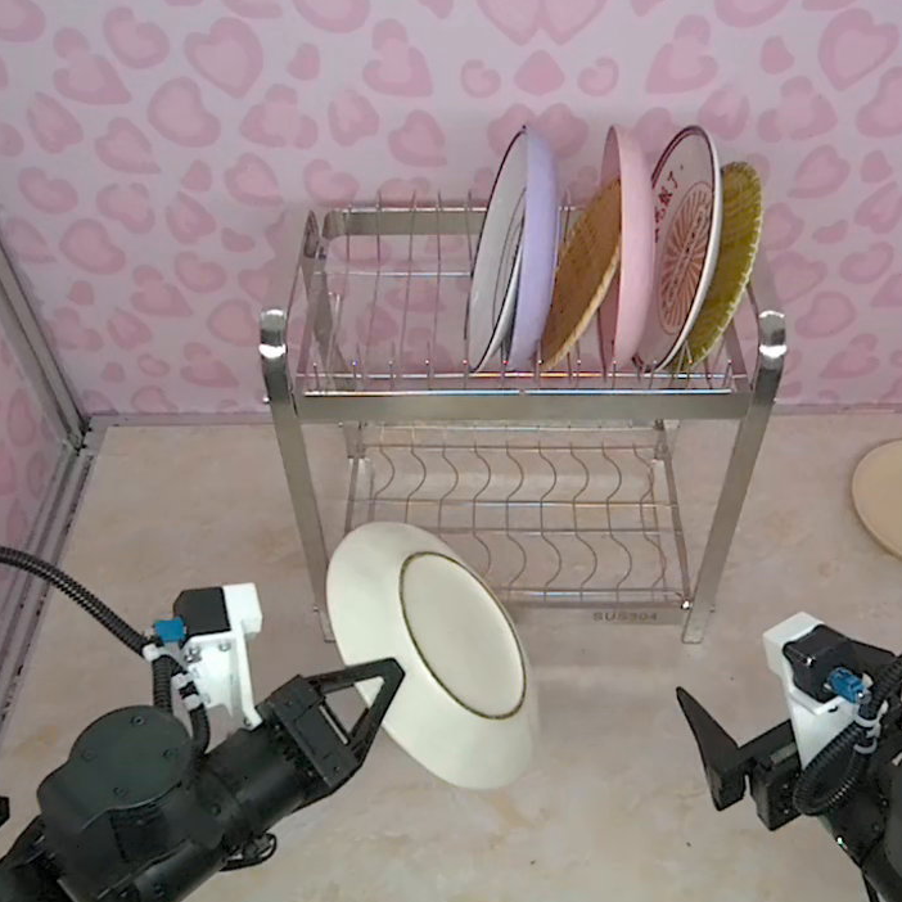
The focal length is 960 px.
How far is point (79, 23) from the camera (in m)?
0.894
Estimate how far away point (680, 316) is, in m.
0.724
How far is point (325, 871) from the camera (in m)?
0.873
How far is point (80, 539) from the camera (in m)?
1.123
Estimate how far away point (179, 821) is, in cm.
47.0
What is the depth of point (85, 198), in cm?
102.8
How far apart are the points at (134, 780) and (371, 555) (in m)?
0.271
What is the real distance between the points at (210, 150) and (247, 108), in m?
0.065
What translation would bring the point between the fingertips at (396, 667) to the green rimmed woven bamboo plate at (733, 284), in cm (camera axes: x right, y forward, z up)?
24.6, 9.4, 27.3
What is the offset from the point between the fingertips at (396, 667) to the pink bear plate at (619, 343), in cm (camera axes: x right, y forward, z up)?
16.3, 11.1, 23.1
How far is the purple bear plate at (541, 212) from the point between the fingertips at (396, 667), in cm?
34.0
